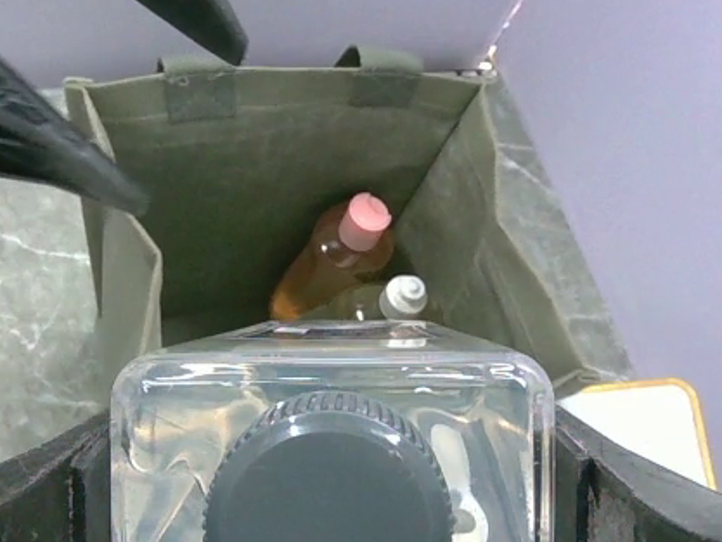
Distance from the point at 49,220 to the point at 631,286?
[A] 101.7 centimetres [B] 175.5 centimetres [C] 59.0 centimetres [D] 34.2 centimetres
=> C
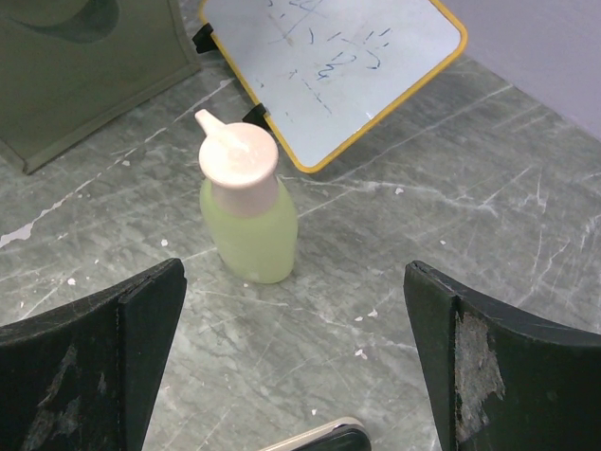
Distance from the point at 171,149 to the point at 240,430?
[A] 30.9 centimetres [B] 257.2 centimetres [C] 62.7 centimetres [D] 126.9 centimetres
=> A
